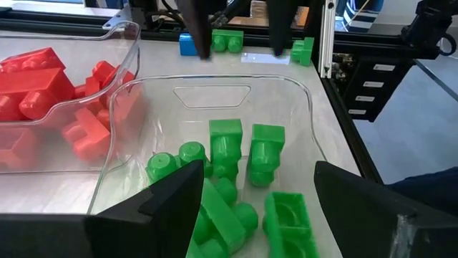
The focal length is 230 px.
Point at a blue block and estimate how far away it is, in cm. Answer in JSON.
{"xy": [188, 50], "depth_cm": 45.6}
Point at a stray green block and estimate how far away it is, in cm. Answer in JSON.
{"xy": [268, 137], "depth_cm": 22.0}
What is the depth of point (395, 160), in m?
1.286
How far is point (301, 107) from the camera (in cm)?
36.8
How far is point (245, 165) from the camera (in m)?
0.280
